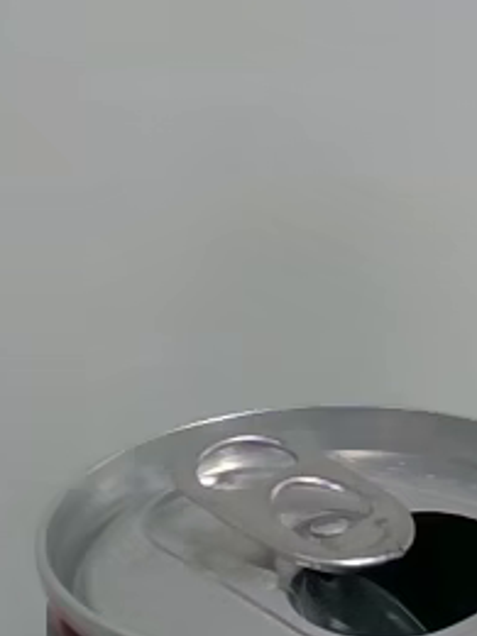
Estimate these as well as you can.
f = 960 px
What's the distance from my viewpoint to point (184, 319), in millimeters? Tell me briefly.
Roughly 435 millimetres from the viewpoint.

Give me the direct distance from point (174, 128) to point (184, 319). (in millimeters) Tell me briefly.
Approximately 79 millimetres.

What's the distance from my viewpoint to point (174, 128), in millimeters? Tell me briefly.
419 millimetres, roughly.

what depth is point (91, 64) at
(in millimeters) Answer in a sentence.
The camera is 395 millimetres from point (91, 64).

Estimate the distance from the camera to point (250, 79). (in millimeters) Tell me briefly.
Maybe 436 millimetres.

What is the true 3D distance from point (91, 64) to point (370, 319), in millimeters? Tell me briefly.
Straight line: 186 millimetres.

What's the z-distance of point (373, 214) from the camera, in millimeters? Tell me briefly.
Depth: 488 millimetres.

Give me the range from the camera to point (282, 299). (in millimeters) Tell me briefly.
464 millimetres from the camera.

